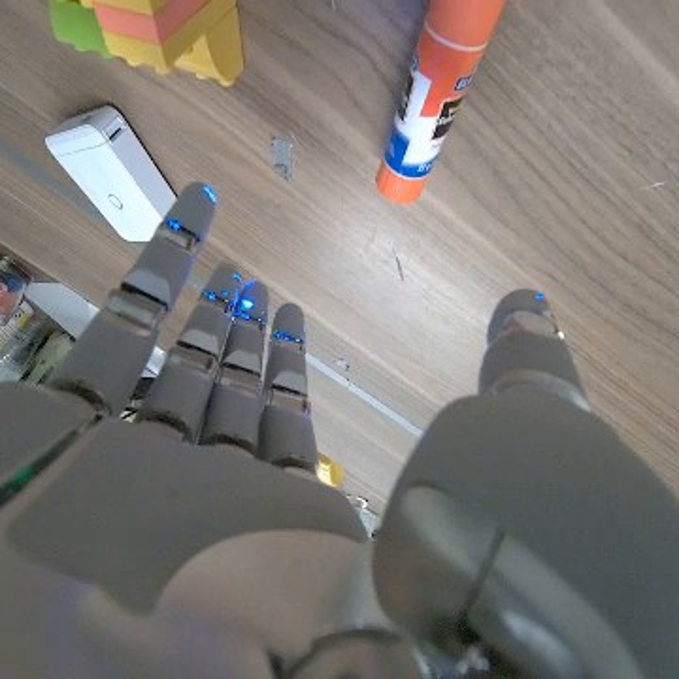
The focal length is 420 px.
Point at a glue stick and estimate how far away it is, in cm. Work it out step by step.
Pixel: (432, 85)
Endpoints: (408, 84), (458, 105)
Apparent span = sqrt((458 - 408)**2 + (105 - 84)**2) = 54 px
Real span ~ 2.4 cm
Depth = focal length * real span / apparent span = 420 * 2.4 / 54 = 18.7 cm
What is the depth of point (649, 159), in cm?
18.9
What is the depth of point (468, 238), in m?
0.262
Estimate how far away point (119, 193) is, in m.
0.333
